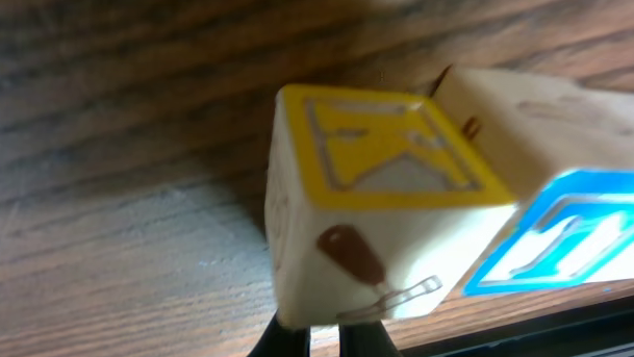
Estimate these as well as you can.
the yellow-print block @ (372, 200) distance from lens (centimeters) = 4.2
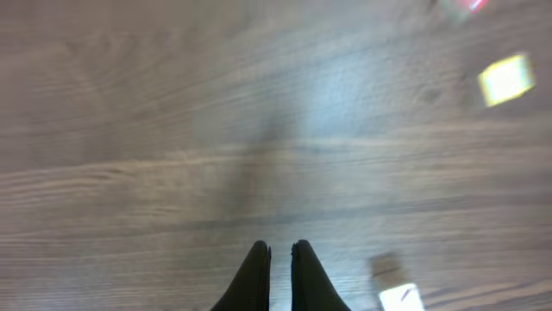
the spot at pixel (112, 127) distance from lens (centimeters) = 28.2
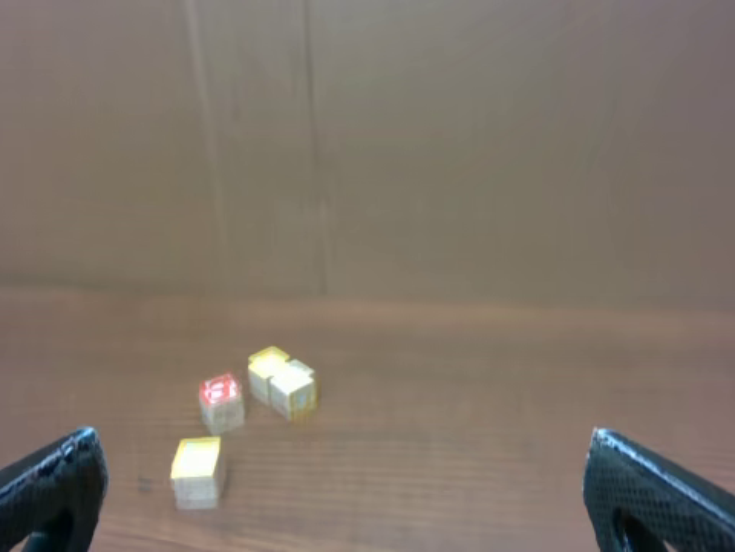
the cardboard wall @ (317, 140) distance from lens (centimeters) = 59.9
